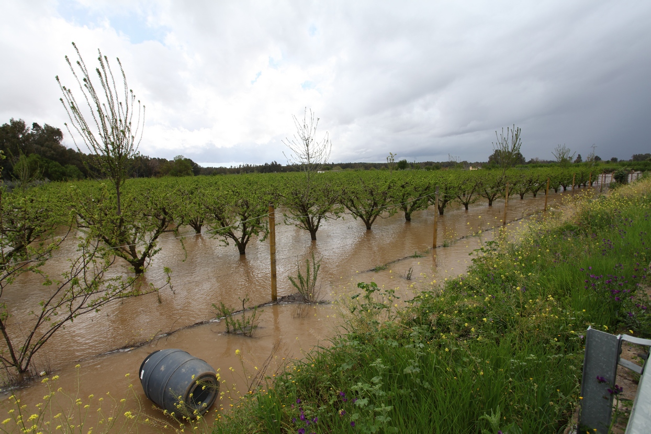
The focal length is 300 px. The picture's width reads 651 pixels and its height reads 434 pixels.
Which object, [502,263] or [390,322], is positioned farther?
[502,263]

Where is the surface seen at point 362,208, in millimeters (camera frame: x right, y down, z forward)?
(1466, -353, 11969)

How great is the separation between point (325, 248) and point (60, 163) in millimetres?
40341

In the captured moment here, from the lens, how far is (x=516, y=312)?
3217 mm

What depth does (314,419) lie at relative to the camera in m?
2.03

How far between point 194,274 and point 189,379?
5035 mm

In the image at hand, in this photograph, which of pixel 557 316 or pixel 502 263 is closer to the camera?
pixel 557 316

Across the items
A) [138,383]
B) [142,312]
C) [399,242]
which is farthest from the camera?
[399,242]

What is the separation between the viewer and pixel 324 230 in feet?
40.4

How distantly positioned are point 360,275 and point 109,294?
465 centimetres

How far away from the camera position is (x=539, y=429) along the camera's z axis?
1893 mm

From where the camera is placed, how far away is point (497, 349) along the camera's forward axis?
2682 mm

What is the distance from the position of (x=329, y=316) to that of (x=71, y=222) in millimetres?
4551

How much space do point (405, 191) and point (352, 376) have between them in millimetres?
10727

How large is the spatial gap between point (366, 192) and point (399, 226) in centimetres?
208

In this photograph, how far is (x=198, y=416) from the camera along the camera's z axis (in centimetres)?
252

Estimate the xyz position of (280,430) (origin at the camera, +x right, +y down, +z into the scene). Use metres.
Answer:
(-0.35, 1.67, 2.36)

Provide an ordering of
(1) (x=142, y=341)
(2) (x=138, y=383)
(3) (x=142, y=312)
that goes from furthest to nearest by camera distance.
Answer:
1. (3) (x=142, y=312)
2. (1) (x=142, y=341)
3. (2) (x=138, y=383)

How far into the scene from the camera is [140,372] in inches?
130

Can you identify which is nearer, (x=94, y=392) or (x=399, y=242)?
(x=94, y=392)

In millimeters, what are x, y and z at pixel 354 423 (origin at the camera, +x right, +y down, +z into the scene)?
(188, 1335, 1951)

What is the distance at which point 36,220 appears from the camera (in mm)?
6578

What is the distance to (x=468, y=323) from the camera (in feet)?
11.1
